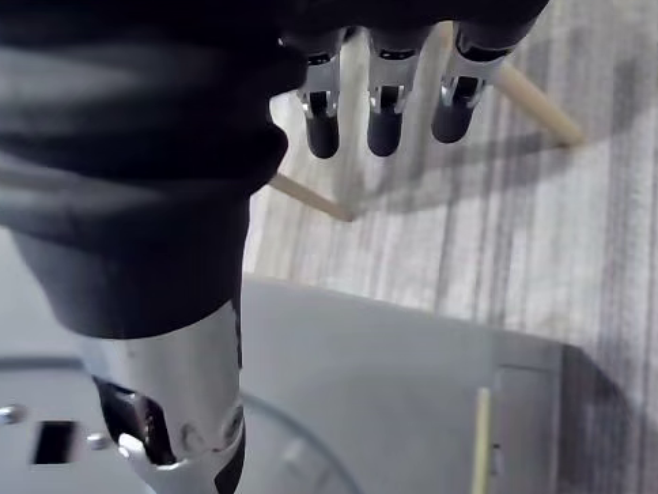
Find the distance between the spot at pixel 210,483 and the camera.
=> 6.8 cm
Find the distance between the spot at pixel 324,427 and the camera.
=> 23.6 cm
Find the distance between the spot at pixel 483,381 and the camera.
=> 32.3 cm
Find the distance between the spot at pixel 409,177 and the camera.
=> 65.6 cm
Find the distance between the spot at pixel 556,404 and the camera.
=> 37.8 cm
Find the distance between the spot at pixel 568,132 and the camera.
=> 44.2 cm
